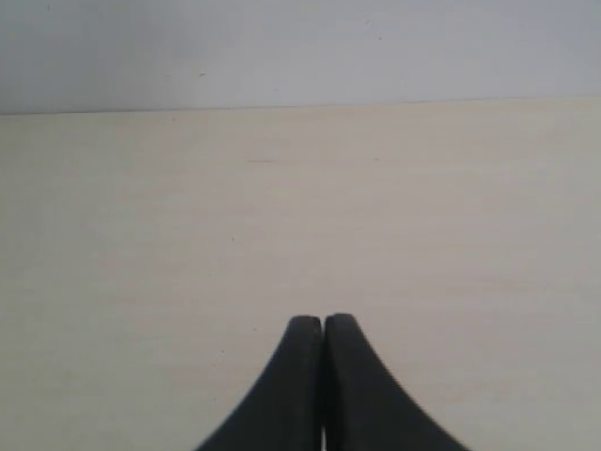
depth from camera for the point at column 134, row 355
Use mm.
323 mm.
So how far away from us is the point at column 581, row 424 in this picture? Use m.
0.280 m.
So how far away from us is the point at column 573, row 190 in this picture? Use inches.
17.5 in.
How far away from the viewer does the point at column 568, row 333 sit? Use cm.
32.6 cm.
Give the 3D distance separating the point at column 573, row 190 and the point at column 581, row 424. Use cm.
22.2 cm.
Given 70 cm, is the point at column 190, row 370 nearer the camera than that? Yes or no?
Yes.
